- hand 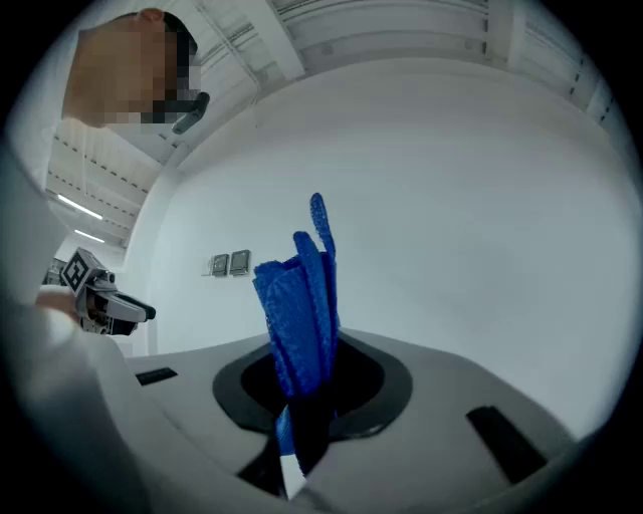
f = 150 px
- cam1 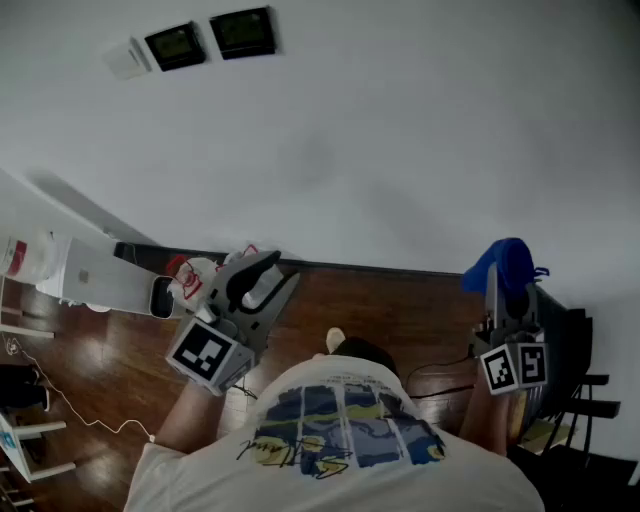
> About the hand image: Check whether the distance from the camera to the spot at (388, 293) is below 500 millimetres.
Yes
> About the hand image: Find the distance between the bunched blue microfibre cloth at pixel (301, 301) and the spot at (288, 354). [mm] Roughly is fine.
27
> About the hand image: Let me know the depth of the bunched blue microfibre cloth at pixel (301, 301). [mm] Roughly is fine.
76
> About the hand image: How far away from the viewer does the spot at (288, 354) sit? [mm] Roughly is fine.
60
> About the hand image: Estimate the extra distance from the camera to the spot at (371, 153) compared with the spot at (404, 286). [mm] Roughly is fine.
129
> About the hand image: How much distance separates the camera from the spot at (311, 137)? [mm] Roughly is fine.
559
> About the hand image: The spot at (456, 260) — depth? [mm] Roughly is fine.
240
